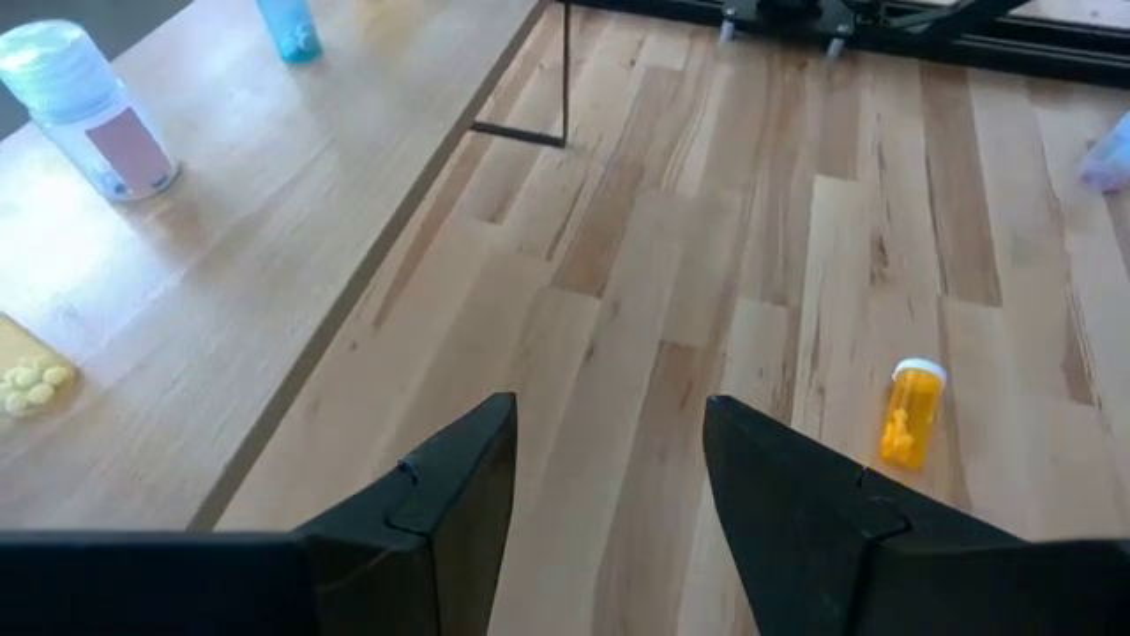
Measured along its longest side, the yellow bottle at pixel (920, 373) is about 7 centimetres.
